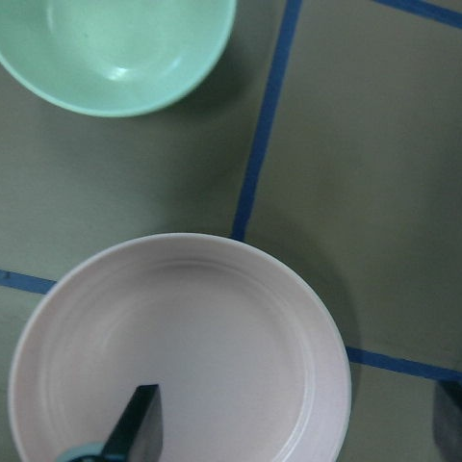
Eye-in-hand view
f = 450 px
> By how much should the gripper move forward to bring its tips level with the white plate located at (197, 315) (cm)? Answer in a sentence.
The white plate located at (197, 315) is 14.9 cm ahead.
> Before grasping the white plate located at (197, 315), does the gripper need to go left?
Yes.
